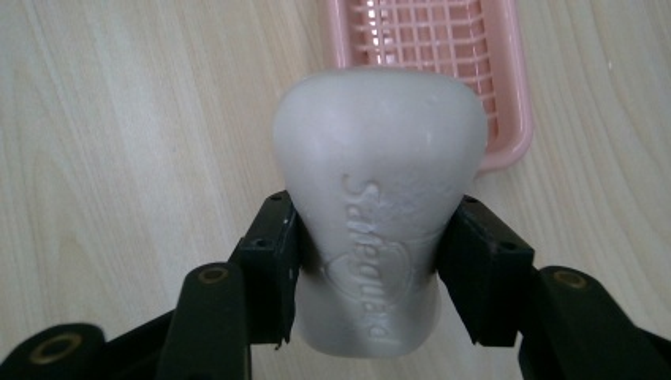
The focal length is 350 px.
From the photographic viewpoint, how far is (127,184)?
166mm

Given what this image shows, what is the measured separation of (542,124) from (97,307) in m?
0.247

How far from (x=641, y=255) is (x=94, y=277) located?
286 mm

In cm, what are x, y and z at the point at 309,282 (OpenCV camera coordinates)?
(-0.7, 2.5, 9.1)

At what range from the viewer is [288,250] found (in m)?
0.078

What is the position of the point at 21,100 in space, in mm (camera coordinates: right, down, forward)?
(-151, -43, 165)

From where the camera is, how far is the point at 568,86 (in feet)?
0.627

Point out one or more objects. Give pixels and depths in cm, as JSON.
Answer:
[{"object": "pink dish", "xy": [443, 48], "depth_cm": 16.7}]

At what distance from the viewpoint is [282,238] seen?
7.5 centimetres

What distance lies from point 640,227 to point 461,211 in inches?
6.86

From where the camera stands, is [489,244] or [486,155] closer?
[489,244]

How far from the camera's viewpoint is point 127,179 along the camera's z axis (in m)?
0.167

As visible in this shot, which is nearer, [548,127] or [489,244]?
[489,244]

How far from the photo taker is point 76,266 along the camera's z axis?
0.163 meters

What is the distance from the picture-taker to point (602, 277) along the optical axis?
0.186 meters

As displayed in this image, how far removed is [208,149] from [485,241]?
0.140 metres

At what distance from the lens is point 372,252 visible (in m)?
0.081

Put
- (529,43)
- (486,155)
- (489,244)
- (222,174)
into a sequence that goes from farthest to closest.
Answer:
(529,43)
(222,174)
(486,155)
(489,244)
